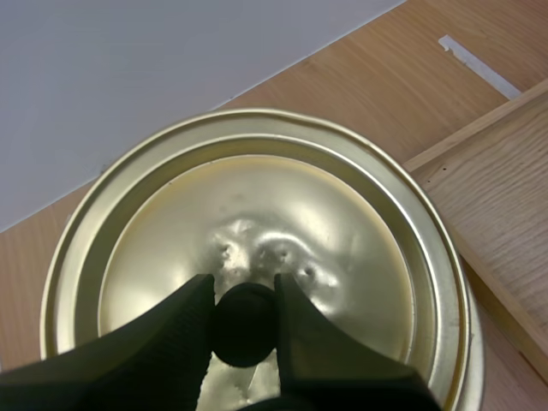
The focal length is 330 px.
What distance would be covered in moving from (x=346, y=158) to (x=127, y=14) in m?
0.173

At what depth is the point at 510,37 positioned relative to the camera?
28.3 centimetres

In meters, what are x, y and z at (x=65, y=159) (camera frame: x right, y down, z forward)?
(-0.173, -0.036, 0.266)

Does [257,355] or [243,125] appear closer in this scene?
[257,355]

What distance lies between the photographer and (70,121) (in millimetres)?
242

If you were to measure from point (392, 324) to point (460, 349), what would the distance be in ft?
0.083

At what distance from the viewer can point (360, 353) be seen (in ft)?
0.215

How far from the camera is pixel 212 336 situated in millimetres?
115

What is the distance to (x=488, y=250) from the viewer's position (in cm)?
21.2

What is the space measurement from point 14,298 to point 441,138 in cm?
35.9

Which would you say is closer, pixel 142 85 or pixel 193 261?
pixel 193 261

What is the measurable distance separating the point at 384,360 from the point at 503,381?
0.185 meters

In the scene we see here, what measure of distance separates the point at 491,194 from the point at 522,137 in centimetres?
5.3

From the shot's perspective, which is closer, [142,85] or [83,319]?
[83,319]

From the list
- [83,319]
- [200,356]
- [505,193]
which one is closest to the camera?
[200,356]

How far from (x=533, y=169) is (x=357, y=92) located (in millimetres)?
143

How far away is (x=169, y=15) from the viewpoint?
220 mm

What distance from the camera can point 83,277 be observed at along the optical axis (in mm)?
137

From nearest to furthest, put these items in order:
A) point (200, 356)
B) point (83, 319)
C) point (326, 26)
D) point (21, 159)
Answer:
1. point (200, 356)
2. point (83, 319)
3. point (21, 159)
4. point (326, 26)

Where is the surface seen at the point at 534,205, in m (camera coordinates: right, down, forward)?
(0.169, 0.000, 0.218)

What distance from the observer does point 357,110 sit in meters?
0.280

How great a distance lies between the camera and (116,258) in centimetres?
14.5

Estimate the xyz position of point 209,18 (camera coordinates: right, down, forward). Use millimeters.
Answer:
(-50, -133, 236)
